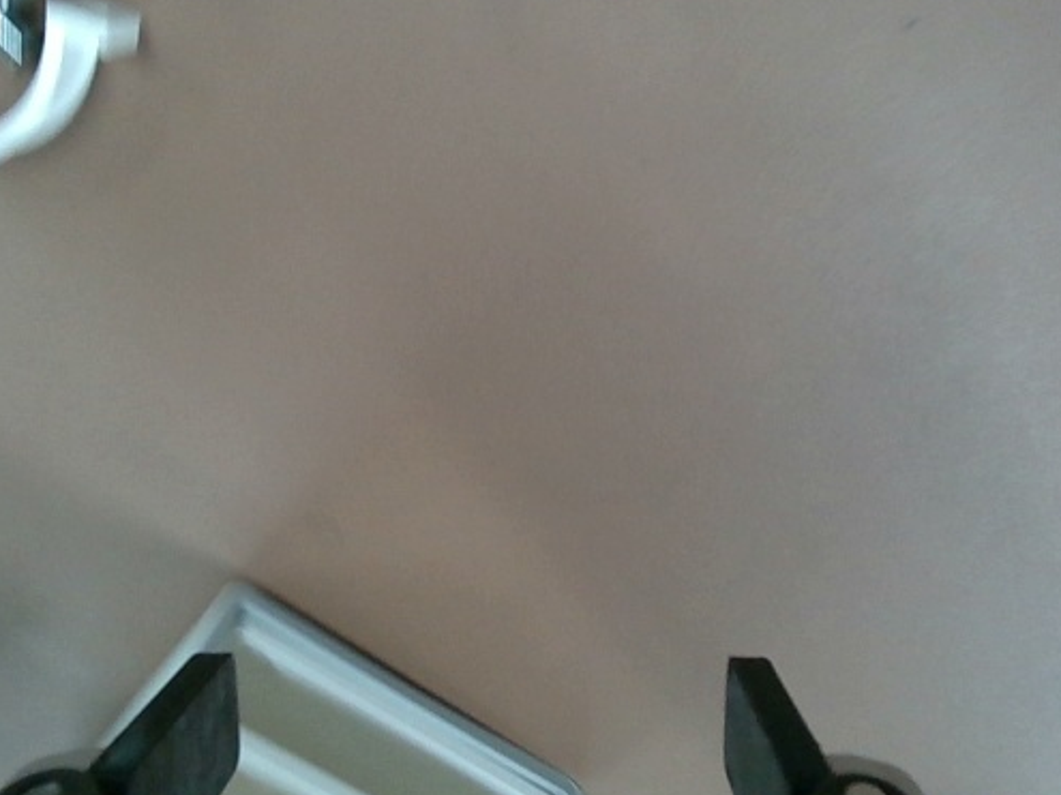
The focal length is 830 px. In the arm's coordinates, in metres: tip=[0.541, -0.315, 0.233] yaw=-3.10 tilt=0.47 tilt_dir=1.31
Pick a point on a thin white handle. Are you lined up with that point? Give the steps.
Thin white handle: at (91, 31)
Where the gripper would land: (586, 254)
Gap right in the picture ≈ -0.197 m
Gap up in the picture ≈ 0.095 m
Picture right, in the arm's axes = (cos(yaw), sin(yaw)) = (cos(-3.10), sin(-3.10)) = (-0.999, -0.042)
Picture up, in the arm's axes = (-sin(yaw), cos(yaw)) = (0.042, -0.999)
Move = gap right × picture right + gap up × picture up = -0.197 × (-0.999, -0.042) + 0.095 × (0.042, -0.999) = (0.201, -0.087) m
Goal = tip + move = (0.541, -0.315) + (0.201, -0.087) = (0.742, -0.402) m
Distance to move = √(0.201² + (-0.087)²) = 0.219 m
Lined up (within 0.02 m)? 0.219 ≥ 0.02, so no
